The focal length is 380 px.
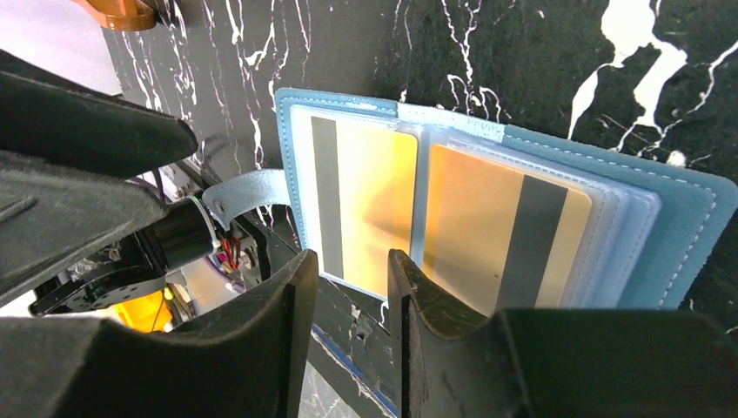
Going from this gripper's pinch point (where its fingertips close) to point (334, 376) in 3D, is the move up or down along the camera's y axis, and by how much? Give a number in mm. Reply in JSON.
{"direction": "down", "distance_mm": 117}

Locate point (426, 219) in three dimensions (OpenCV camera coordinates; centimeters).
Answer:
(2.2, 0.2, 14.6)

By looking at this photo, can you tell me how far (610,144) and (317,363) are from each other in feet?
0.967

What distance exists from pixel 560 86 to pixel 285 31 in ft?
0.457

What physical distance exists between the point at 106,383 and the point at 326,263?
16.2cm

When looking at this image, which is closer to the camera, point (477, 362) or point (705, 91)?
point (477, 362)

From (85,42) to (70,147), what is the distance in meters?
0.488

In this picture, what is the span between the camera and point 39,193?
11.6cm

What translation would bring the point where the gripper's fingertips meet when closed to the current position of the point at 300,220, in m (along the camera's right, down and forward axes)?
(-0.027, -0.014, 0.042)

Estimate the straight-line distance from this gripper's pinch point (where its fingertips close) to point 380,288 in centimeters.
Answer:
4.2

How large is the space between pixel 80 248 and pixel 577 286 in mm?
161

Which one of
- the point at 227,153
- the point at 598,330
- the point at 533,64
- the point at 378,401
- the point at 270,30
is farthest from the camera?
the point at 227,153

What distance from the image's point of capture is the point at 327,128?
15.5 cm

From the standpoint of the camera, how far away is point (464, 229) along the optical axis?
0.134 m

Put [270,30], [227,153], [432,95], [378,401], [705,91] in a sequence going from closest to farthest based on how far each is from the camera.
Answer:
[705,91] < [432,95] < [270,30] < [378,401] < [227,153]

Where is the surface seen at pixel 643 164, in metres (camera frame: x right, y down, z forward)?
(0.070, -0.012, 0.095)

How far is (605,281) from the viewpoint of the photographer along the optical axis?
0.105 metres

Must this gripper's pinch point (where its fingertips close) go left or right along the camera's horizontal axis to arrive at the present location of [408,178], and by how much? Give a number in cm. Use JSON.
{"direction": "right", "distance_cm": 2.3}

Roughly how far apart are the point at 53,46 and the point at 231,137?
0.399 m

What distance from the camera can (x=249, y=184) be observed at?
0.257 meters

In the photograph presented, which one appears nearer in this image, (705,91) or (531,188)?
(705,91)

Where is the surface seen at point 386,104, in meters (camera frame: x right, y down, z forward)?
(0.006, -0.041, 0.142)

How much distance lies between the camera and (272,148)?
0.245m

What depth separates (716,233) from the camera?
9.0 centimetres

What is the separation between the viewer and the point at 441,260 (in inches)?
5.85

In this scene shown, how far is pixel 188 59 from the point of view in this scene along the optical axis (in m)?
0.297

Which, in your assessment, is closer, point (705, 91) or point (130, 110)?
point (705, 91)
